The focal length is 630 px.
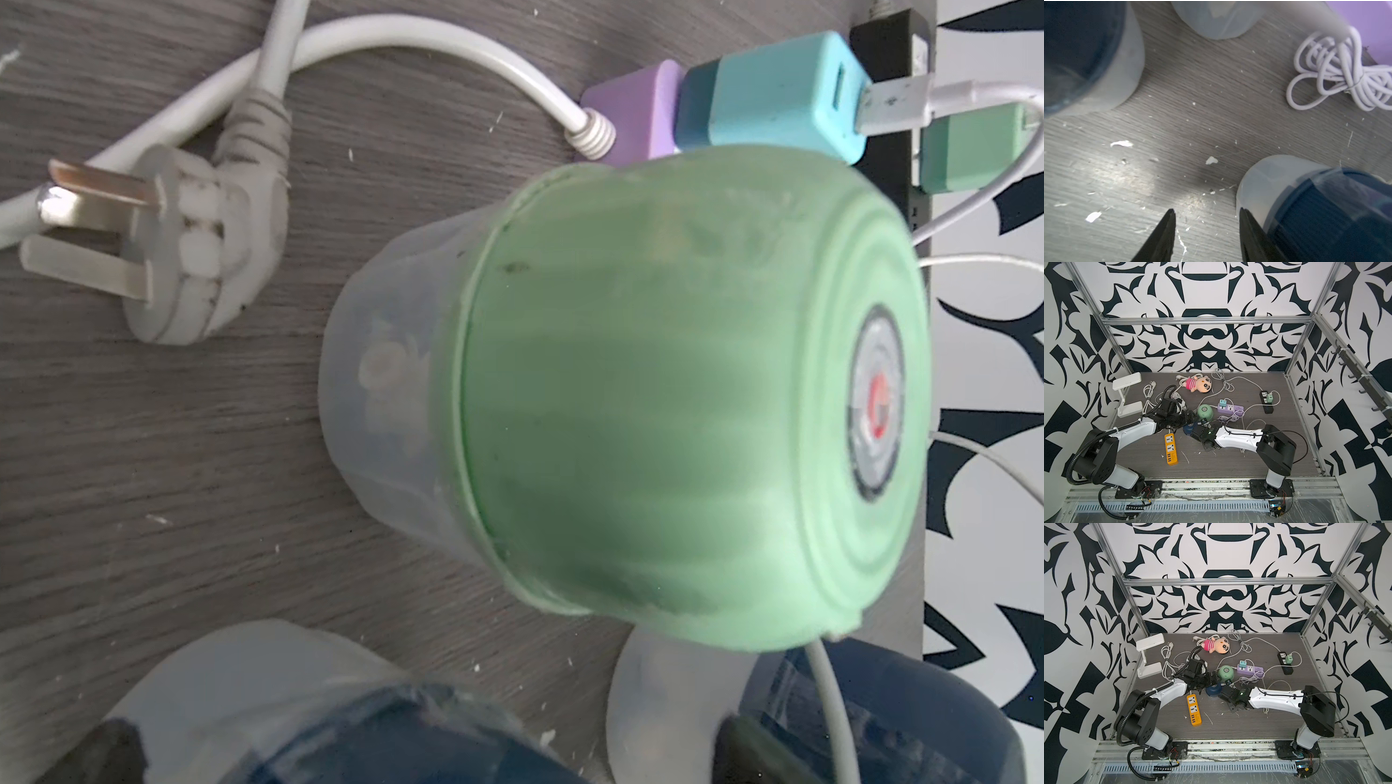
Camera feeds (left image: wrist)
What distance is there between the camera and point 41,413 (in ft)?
0.352

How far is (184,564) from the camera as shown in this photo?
0.129 m

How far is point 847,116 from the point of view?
0.689 ft

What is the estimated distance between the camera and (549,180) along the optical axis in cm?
12.0

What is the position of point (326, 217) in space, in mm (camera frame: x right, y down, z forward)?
(-51, -42, 156)

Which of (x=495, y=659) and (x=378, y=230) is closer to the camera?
(x=378, y=230)

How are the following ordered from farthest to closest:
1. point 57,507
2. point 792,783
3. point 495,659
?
point 495,659 > point 57,507 > point 792,783

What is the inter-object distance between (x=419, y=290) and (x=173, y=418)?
60 millimetres

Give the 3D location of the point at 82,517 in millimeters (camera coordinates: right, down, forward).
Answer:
(-89, 24, 113)

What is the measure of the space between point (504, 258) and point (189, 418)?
7.8cm

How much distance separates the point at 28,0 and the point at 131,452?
0.083m

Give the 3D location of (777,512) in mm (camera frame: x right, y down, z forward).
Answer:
(32, 15, 88)

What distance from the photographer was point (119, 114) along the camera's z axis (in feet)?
0.383

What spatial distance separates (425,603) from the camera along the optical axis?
0.185m

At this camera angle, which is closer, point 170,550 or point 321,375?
point 170,550

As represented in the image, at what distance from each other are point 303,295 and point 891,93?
0.181 metres

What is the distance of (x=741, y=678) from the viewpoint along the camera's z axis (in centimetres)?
22.6

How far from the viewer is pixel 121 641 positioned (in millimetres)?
119

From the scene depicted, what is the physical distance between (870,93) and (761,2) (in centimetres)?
17.1

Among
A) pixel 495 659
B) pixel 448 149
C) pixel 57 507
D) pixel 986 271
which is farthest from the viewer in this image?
pixel 986 271

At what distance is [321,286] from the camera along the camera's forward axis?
155mm

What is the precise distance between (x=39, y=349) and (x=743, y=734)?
0.134 m

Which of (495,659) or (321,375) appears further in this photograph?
(495,659)
